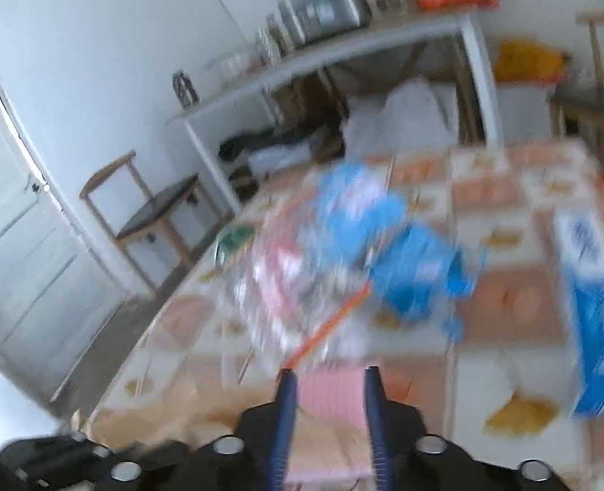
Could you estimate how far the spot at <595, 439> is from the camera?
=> Roughly 129 millimeters.
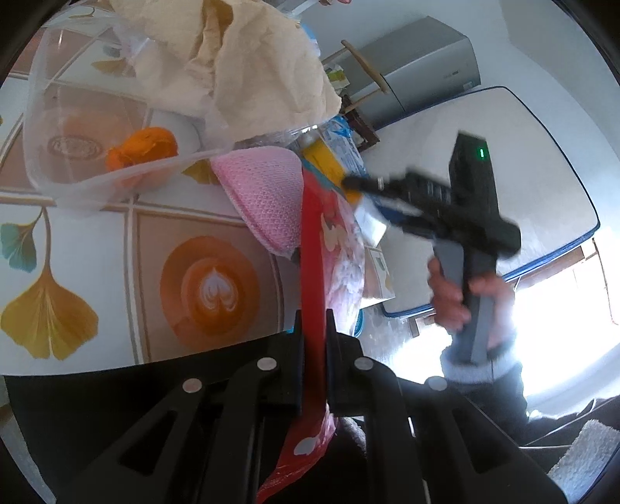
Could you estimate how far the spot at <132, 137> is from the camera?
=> Roughly 80 millimeters.
